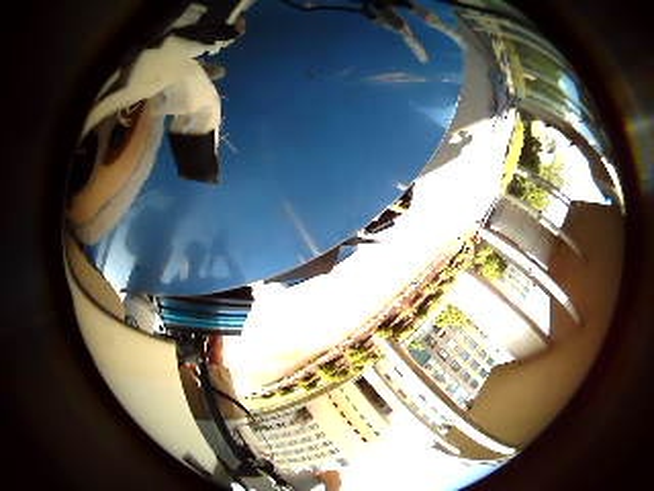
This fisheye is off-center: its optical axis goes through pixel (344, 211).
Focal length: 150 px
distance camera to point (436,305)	4.61 m.
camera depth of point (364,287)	2.50 m.
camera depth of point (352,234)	0.30 m.
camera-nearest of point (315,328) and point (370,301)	Point (315,328).
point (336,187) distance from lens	0.23 m.
